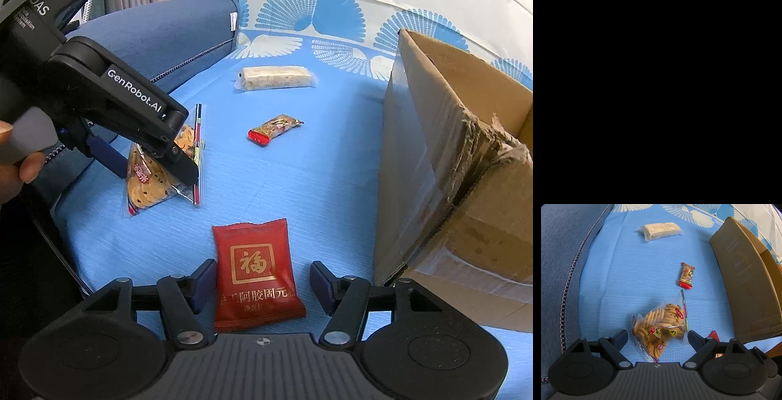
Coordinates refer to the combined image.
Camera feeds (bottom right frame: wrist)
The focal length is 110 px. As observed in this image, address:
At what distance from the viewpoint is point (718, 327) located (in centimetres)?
21.2

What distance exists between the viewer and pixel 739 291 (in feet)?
0.697

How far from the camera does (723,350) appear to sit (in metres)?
0.079

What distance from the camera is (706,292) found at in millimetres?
234

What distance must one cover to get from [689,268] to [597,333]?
0.709 feet

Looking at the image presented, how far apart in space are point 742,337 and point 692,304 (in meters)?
0.146

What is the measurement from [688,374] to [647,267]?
20.2 cm

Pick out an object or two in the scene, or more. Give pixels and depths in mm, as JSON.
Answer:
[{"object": "small candy", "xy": [685, 275], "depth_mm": 217}, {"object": "pale bar", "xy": [659, 231], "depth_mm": 233}]

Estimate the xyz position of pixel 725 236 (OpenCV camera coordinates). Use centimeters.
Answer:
(19.5, -20.2, 24.3)

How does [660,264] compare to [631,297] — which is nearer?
[631,297]

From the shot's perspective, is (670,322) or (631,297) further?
(631,297)

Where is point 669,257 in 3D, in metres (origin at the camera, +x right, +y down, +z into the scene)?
(0.023, -0.108, 0.240)

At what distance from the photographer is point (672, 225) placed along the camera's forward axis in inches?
10.10

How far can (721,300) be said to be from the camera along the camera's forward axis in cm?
23.9

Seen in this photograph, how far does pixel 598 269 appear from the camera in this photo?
189 millimetres

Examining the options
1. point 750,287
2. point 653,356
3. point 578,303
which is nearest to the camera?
point 653,356

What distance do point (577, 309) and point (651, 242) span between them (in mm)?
218

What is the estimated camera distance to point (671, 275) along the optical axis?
22.3 cm
